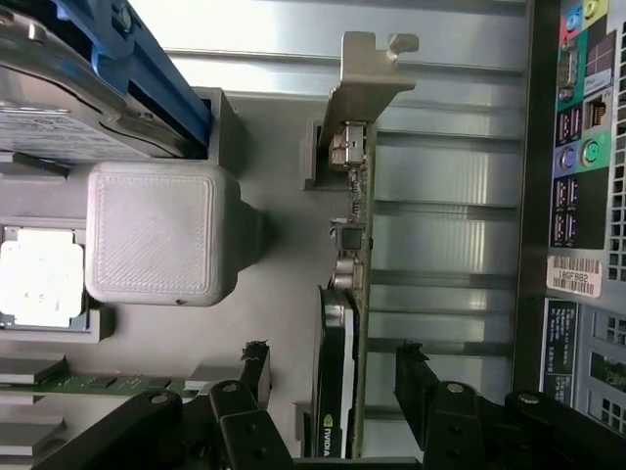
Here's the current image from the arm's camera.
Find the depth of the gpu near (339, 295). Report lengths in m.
The camera sees the gpu near (339, 295) at a depth of 0.149 meters.

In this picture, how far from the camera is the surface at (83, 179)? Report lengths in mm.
Relative to the camera, the surface at (83, 179) sits at a depth of 210 millimeters.

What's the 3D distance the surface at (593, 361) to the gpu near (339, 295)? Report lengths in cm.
Taking depth into account, the surface at (593, 361) and the gpu near (339, 295) are 14.9 centimeters apart.

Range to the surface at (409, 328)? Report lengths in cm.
The depth of the surface at (409, 328) is 22.4 centimeters.

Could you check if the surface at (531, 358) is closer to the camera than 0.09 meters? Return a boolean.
False

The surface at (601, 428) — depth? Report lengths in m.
The estimated depth of the surface at (601, 428) from the camera is 0.085 meters.

